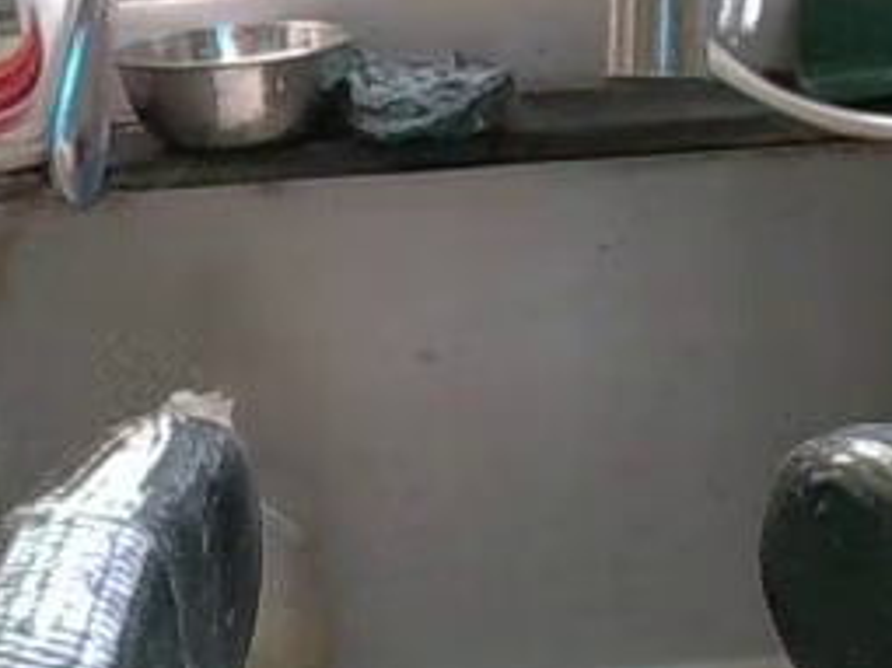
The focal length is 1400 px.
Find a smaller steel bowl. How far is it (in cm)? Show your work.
Location: (229, 85)
Endpoints: (129, 92), (338, 80)
Size in the image = √((338 - 129)² + (92 - 80)²) = 209 px
True size ≈ 7.2 cm
Distance = focal length · true size / size in the image = 1400 · 7.2 / 209 = 48.2 cm
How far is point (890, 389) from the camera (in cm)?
53.3
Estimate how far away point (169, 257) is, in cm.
49.3
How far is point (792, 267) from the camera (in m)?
0.512
